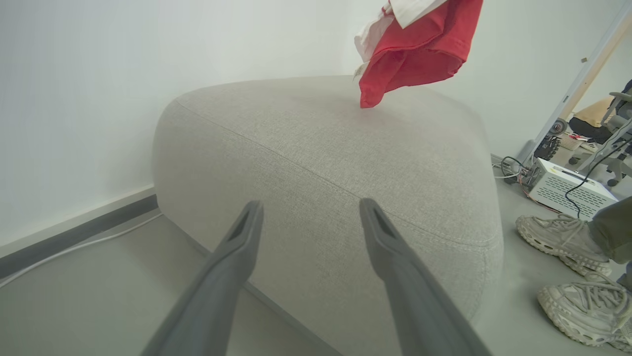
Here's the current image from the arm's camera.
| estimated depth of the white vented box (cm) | 98.0 |
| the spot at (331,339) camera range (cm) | 32.9 |
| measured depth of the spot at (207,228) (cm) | 39.1 |
